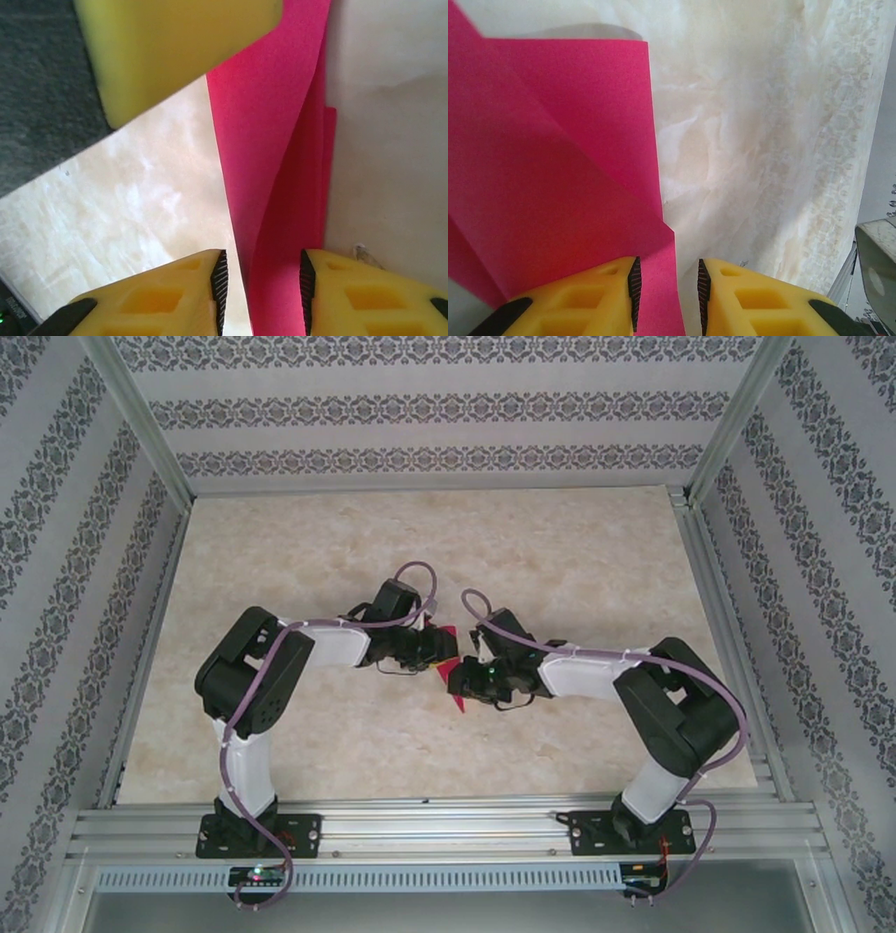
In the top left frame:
**Question:** distance left right from fingers to the sheet at (x=278, y=131)? In centimetres, please.
**Answer:** 0.4 centimeters to the right.

**Question:** how far forward along the tool axis is the sheet at (x=278, y=131) relative to the finger tips
In centimetres, please.
**Answer:** About 1.2 centimeters.

**Question:** wrist camera vertical offset from the gripper axis to the sheet at (x=278, y=131)
In centimetres, please.
**Answer:** 3.7 centimeters up.

